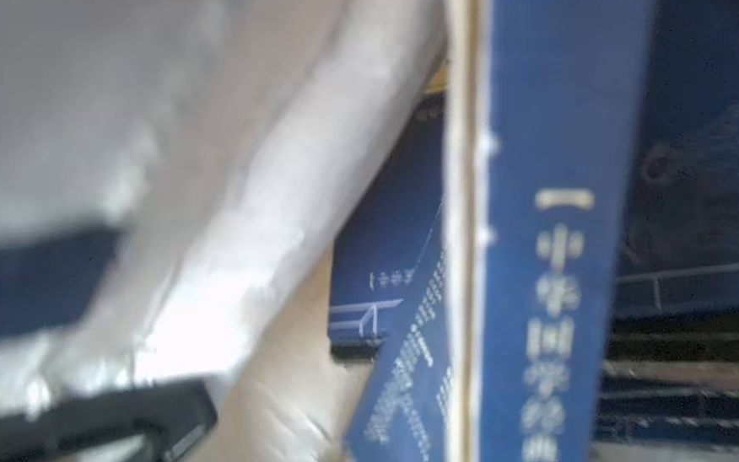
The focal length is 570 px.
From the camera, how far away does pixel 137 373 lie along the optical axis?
170mm

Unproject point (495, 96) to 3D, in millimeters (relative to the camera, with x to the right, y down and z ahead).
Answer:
(10, -9, 41)

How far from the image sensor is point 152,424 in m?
0.168

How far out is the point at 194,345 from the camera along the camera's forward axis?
6.77 inches

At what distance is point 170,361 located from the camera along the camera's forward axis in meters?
0.172

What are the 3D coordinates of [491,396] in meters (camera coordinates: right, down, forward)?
(0.012, 0.014, 0.052)

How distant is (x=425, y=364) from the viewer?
0.567ft

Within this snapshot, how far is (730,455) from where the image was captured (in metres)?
0.213

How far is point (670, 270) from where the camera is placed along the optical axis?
164 millimetres

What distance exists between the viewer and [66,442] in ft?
0.522

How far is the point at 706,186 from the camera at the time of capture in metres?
0.164
